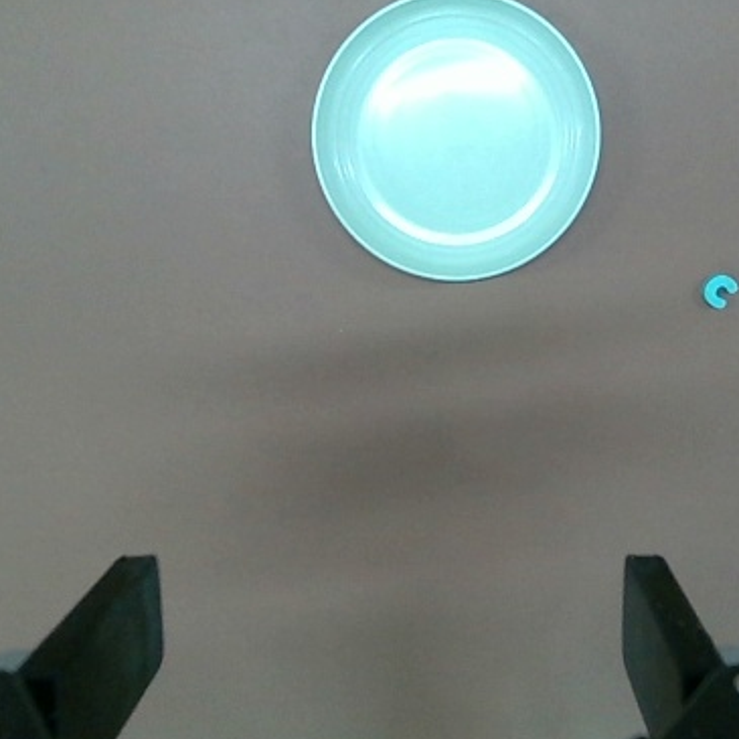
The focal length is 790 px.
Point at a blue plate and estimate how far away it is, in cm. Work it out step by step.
Position in the image: (458, 110)
Edge pixels: (353, 32), (558, 237)
Size in pixels = √((558 - 353)² + (237 - 32)²) = 290 px
Actual size ≈ 19.8 cm
Distance from the camera = focal length × actual size / size in pixels = 790 × 19.8 / 290 = 53.9 cm
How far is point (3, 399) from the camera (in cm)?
58.7
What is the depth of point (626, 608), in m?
0.150
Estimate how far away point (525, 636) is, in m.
0.622
